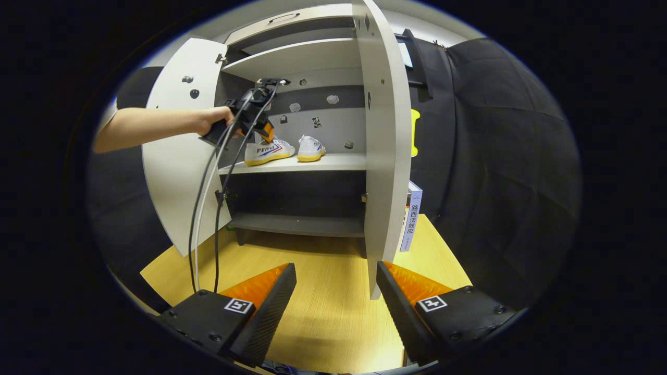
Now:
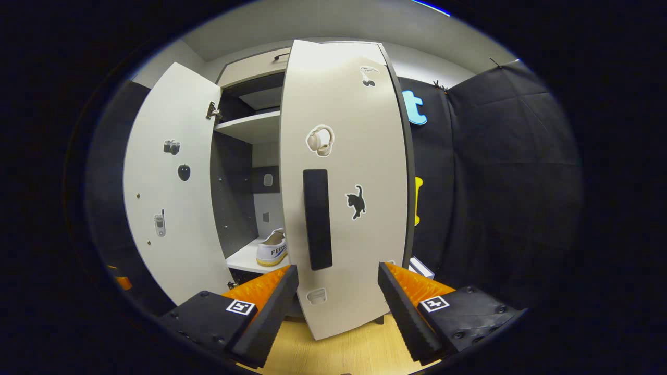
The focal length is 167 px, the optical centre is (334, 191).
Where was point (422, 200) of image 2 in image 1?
[420, 133]
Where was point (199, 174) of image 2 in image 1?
[206, 96]
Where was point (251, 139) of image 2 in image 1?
[248, 76]
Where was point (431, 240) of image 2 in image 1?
[431, 176]
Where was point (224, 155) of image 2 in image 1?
[227, 85]
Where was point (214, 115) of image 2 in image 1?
[222, 61]
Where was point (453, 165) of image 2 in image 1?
[453, 107]
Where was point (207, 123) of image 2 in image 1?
[216, 66]
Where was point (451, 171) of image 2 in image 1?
[451, 112]
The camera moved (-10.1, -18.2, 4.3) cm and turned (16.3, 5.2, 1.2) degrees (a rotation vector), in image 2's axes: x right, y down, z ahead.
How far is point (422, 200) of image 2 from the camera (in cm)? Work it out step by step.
Match in image 1: (420, 133)
Lens distortion: too large to triangulate
Depth ≈ 82.7 cm
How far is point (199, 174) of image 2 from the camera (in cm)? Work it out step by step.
Match in image 1: (206, 96)
Lens distortion: too large to triangulate
Depth ≈ 30.0 cm
